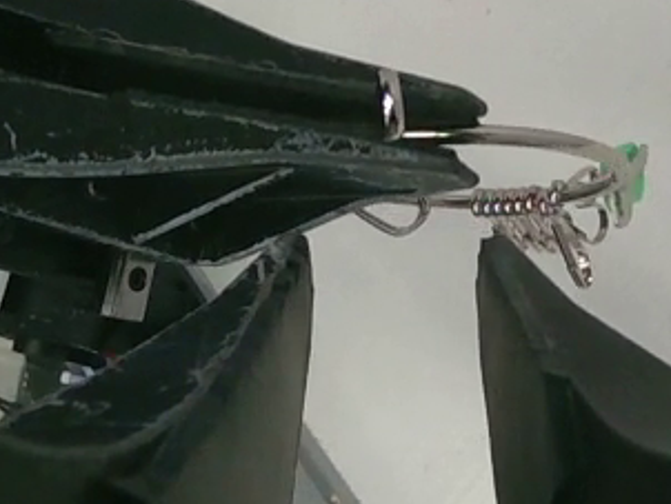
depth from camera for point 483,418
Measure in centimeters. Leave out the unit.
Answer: 48.1
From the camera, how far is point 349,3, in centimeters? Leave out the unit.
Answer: 63.6
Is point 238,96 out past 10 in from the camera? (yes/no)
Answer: No
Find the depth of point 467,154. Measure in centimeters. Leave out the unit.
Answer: 53.5
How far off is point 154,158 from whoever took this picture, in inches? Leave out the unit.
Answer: 6.5
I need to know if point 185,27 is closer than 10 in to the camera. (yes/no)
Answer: Yes
